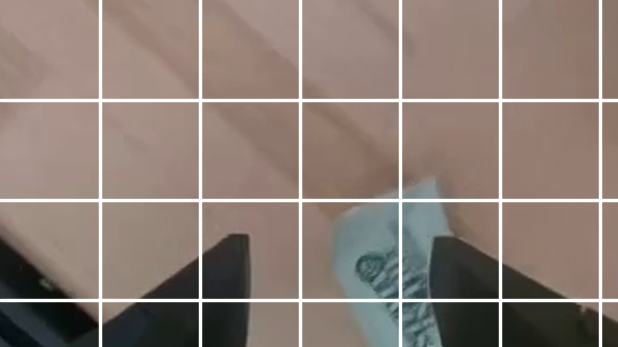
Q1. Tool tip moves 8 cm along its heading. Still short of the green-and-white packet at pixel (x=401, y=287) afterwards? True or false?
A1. False

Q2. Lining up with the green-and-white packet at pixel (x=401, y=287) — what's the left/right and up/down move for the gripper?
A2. Right 2.2 cm and down 3.7 cm

